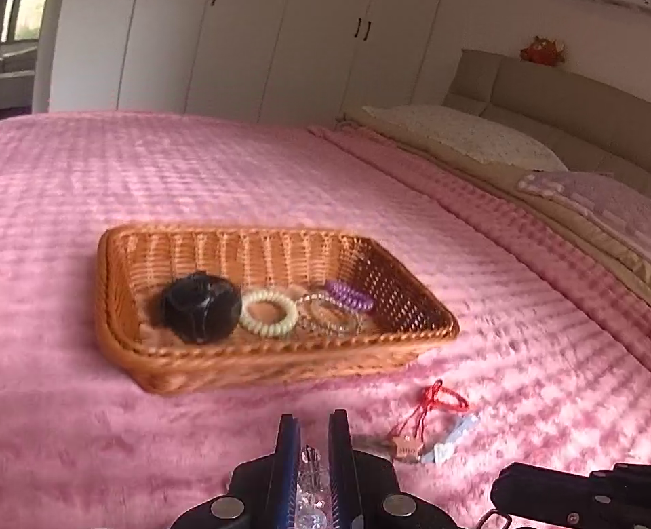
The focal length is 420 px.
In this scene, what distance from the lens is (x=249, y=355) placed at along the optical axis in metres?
0.249

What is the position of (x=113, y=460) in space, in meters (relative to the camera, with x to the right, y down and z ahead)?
(-0.130, 0.115, 0.209)

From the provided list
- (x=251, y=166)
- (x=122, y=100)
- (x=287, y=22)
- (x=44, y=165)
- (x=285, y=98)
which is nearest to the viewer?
(x=44, y=165)

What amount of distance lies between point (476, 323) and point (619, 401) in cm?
22.9

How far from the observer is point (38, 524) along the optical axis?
152 mm

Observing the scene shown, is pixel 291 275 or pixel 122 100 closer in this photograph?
pixel 291 275

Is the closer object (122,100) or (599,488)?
(599,488)

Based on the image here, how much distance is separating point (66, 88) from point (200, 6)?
75.6 centimetres

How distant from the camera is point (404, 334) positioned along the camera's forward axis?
31.6 cm

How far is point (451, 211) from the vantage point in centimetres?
97.4

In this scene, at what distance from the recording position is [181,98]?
1943 millimetres

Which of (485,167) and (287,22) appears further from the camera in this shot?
(287,22)

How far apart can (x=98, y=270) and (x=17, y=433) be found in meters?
0.136

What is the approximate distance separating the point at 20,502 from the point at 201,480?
0.377 feet

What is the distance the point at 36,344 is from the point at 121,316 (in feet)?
0.290

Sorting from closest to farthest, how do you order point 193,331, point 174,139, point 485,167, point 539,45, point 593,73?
point 193,331 < point 174,139 < point 485,167 < point 593,73 < point 539,45

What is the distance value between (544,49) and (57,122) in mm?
1974

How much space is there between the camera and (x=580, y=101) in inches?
54.77

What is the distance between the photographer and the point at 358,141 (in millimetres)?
1481

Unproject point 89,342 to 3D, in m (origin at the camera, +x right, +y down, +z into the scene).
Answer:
(-0.189, 0.057, 0.292)

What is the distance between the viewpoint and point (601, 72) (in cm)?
142.1

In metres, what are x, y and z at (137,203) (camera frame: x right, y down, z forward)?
(-0.268, -0.095, 0.555)

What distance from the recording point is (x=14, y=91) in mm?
3193
